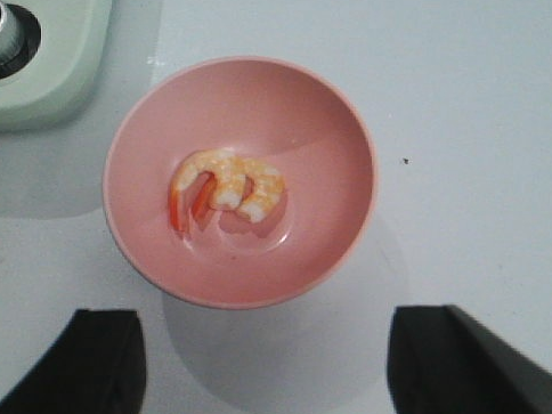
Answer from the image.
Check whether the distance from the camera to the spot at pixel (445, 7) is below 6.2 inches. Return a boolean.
false

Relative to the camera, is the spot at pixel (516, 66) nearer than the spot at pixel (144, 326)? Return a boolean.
false

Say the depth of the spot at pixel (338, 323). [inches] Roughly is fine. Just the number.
12

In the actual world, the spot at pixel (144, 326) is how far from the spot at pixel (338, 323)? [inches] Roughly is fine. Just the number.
4

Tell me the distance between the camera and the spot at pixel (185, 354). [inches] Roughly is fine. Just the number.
12

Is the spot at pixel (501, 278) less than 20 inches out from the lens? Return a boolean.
true

